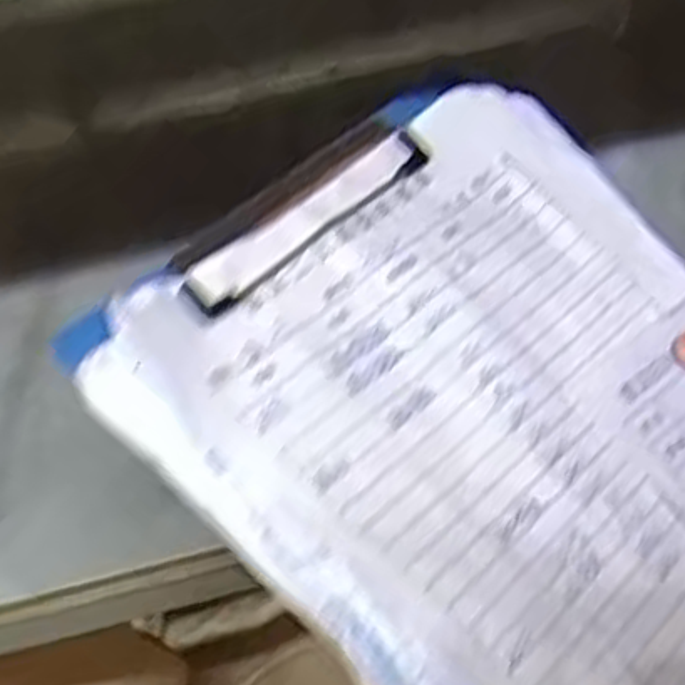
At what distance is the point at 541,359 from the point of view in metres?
0.413

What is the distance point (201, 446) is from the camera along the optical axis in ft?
1.172

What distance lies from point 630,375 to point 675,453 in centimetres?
3.4

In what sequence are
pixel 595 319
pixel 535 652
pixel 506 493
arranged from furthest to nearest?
pixel 595 319 → pixel 506 493 → pixel 535 652

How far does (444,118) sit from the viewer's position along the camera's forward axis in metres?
0.446

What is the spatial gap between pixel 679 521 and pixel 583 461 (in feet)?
0.135

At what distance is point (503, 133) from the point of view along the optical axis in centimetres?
45.0

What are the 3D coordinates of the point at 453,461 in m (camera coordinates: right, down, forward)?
(0.038, 0.041, 0.383)

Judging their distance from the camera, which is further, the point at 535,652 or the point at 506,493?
the point at 506,493

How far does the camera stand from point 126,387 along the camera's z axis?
1.183 ft

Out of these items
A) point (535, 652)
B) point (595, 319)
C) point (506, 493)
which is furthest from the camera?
point (595, 319)

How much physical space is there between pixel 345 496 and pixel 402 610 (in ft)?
0.137

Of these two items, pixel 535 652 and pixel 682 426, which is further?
pixel 682 426

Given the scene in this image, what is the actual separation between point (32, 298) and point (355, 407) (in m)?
0.268

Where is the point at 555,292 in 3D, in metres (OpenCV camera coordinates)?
(0.082, -0.019, 0.427)

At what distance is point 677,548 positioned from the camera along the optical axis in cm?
38.8

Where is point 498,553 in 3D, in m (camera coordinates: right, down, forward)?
(0.052, 0.070, 0.366)

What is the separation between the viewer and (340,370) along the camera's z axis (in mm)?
388

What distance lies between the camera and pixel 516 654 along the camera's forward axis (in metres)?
0.341

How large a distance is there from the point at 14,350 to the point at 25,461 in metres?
0.056

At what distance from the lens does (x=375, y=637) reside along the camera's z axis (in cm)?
34.4

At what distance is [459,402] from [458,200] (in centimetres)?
8.9
